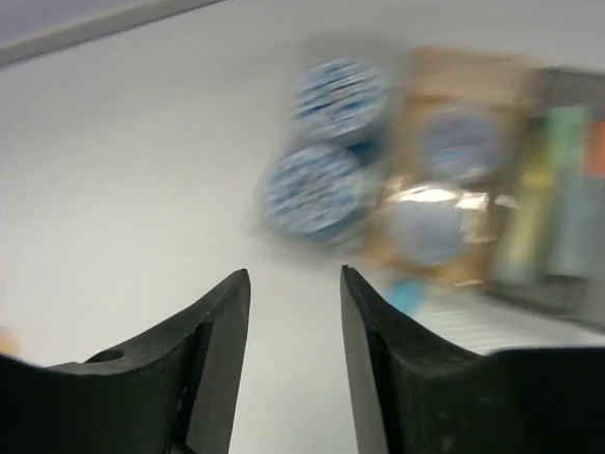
For this photo, is the spot at pixel (293, 37) or the spot at pixel (476, 347) closer to the camera?
the spot at pixel (476, 347)
For this photo, is the spot at pixel (508, 142) or the spot at pixel (83, 310) closer to the camera?
the spot at pixel (508, 142)
Estimate the distance from the camera to the spot at pixel (128, 232). Report lengths in mm.
392 millimetres
Where along the depth axis is the spot at pixel (246, 58), counting from the camera (mm)?
392 millimetres
Between the spot at pixel (91, 176) and the spot at pixel (476, 347), how far is it (mm)?
387 millimetres
What distance is the spot at pixel (91, 176) from the camera at (mm)?
412 millimetres
